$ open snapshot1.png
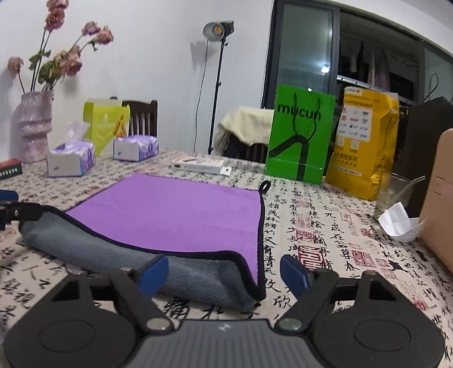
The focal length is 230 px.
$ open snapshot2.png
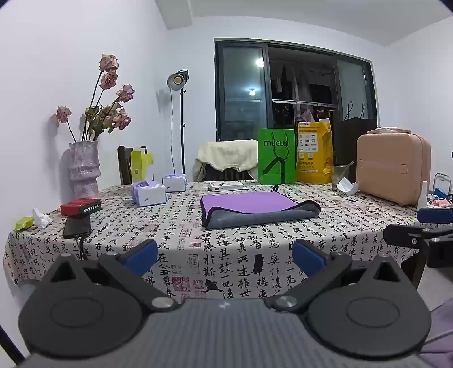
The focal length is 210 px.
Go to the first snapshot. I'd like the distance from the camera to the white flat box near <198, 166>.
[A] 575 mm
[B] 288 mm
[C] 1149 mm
A

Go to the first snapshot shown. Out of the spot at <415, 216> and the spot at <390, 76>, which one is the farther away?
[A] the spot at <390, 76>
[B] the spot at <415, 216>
A

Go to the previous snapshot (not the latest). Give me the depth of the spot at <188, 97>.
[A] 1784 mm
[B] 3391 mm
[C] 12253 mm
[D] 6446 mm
A

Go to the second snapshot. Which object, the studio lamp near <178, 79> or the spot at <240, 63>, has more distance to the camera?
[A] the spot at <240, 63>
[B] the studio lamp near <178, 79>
A

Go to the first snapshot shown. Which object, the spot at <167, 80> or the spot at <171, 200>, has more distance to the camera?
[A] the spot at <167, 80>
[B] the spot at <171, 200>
A

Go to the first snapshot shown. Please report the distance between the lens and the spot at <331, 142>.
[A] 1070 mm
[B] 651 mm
B

